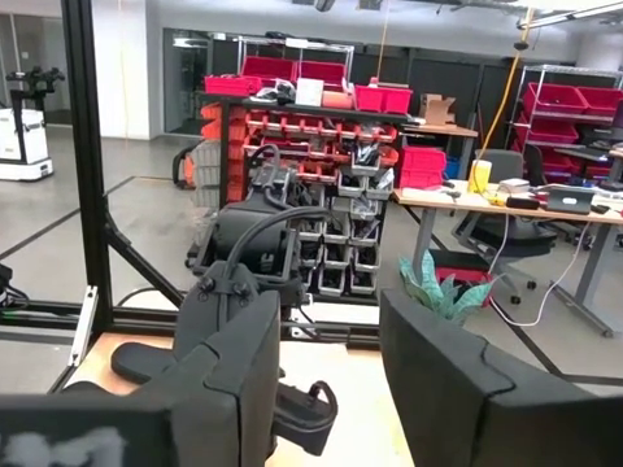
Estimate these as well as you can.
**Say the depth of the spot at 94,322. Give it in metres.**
~0.8 m

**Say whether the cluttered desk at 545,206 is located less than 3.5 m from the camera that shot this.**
Yes

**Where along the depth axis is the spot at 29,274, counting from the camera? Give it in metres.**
~2.6 m

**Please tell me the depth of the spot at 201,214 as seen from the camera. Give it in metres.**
~3.2 m

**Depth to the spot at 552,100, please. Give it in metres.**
~4.5 m

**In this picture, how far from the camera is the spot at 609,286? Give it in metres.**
~3.4 m

